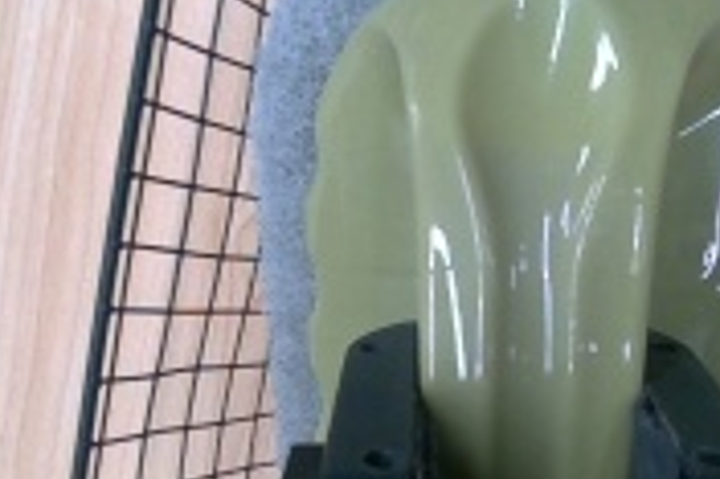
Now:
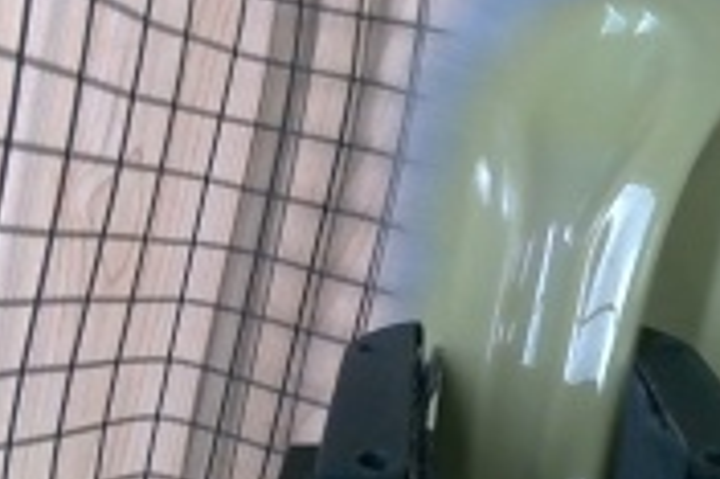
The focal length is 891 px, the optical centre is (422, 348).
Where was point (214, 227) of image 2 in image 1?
hidden
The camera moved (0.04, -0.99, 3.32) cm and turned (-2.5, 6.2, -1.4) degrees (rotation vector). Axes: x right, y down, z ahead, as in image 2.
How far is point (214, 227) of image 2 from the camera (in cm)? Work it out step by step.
In image 1: hidden, so can't triangulate
Depth by eye ≈ 19.2 cm
